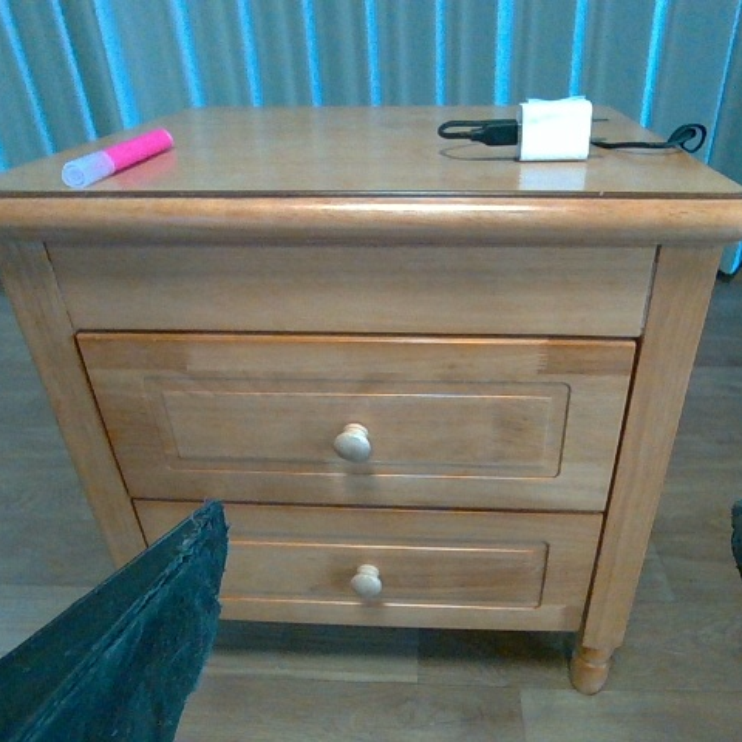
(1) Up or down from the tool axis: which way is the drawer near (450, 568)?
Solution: Down
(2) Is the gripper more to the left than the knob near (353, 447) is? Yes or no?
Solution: No
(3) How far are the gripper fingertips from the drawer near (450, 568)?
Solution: 43.5 centimetres
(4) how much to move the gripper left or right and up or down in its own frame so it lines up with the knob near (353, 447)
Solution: Left: 5.3 centimetres / down: 18.1 centimetres
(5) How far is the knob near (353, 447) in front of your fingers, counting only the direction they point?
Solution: 26.4 centimetres
